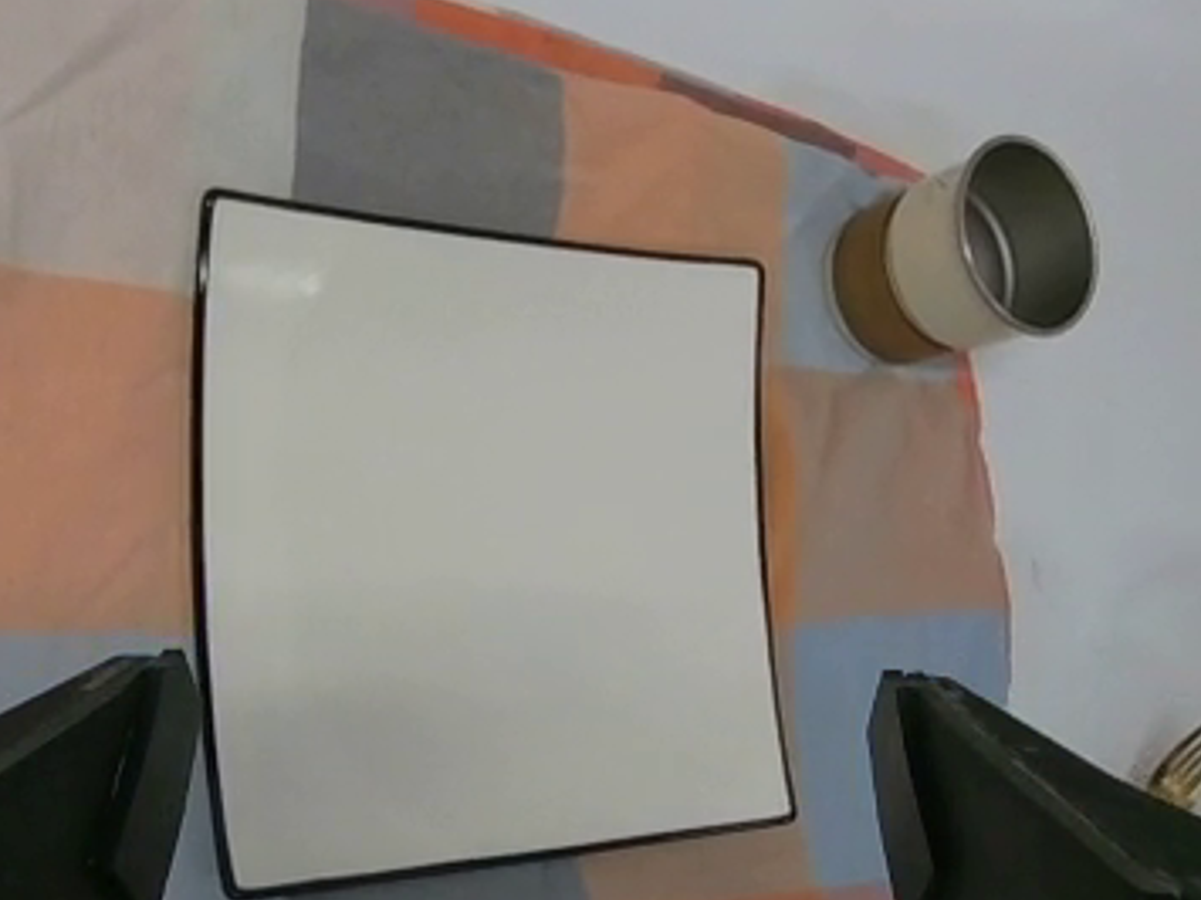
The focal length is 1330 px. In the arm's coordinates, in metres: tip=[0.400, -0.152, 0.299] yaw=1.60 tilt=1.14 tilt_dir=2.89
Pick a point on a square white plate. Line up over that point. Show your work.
Square white plate: at (478, 448)
Where the gripper would land: (76, 749)
Gap right in the image ≈ 0.122 m
Gap up in the image ≈ 0.103 m
Image right, in the arm's axes = (cos(yaw), sin(yaw)) = (cos(1.60), sin(1.60)) = (-0.029, 1.000)
Image up, in the arm's axes = (-sin(yaw), cos(yaw)) = (-1.000, -0.029)
Move = gap right · image right + gap up · image up = 0.122 · (-0.029, 1.000) + 0.103 · (-1.000, -0.029) = (-0.107, 0.119) m
New position = tip + move = (0.400, -0.152) + (-0.107, 0.119) = (0.293, -0.033) m
Distance to move = √((-0.107)² + 0.119²) = 0.160 m
Already lined up (within 0.02 m)? 0.160 ≥ 0.02, so no
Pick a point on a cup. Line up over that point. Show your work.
Cup: at (904, 282)
Where the gripper would land: (76, 749)
Gap right in the image ≈ 0.287 m
Gap up in the image ≈ 0.185 m
Image right, in the arm's axes = (cos(yaw), sin(yaw)) = (cos(1.60), sin(1.60)) = (-0.029, 1.000)
Image up, in the arm's axes = (-sin(yaw), cos(yaw)) = (-1.000, -0.029)
Move = gap right · image right + gap up · image up = 0.287 · (-0.029, 1.000) + 0.185 · (-1.000, -0.029) = (-0.193, 0.282) m
New position = tip + move = (0.400, -0.152) + (-0.193, 0.282) = (0.207, 0.130) m
Distance to move = √((-0.193)² + 0.282²) = 0.342 m
Already lined up (within 0.02 m)? 0.342 ≥ 0.02, so no
